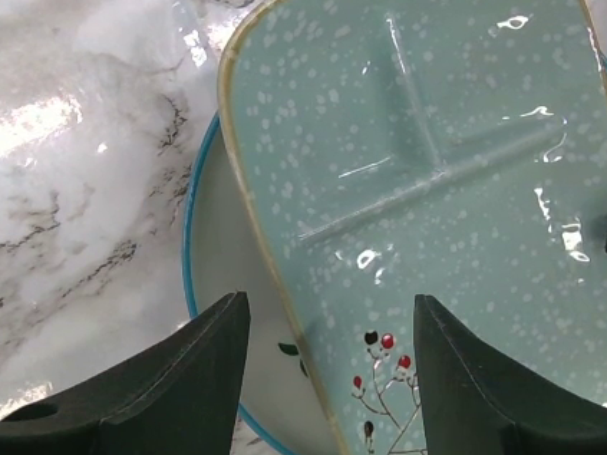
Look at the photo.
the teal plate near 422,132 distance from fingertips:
7.6 centimeters
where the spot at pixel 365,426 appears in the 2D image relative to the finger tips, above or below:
below
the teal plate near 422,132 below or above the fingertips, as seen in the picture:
above
